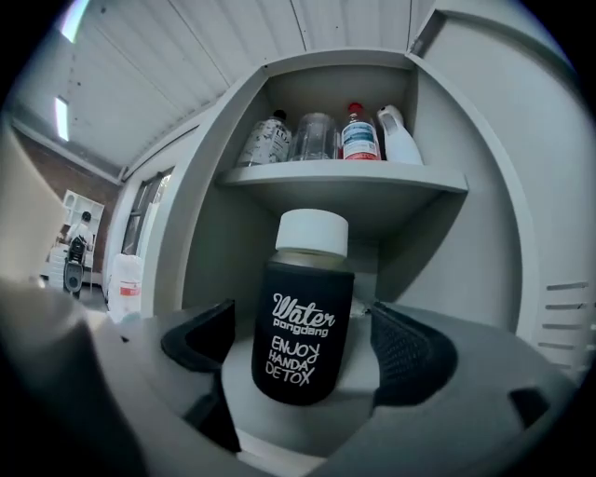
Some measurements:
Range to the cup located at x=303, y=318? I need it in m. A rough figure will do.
The cup located at x=303, y=318 appears at a camera distance of 0.08m.
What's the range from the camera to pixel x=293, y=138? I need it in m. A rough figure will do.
The distance between the lens and pixel x=293, y=138 is 0.20m.
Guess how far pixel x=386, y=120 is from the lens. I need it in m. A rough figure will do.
Relative to the camera, pixel x=386, y=120 sits at a depth of 0.18m.
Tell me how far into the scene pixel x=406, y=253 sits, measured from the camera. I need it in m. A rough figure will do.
The photo places pixel x=406, y=253 at a depth of 0.23m.
